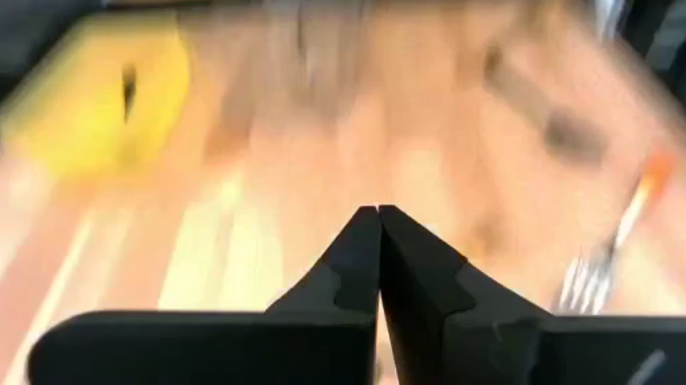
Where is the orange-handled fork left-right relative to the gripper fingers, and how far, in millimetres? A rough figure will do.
right by 174
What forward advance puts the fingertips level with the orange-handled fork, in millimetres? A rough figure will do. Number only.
165
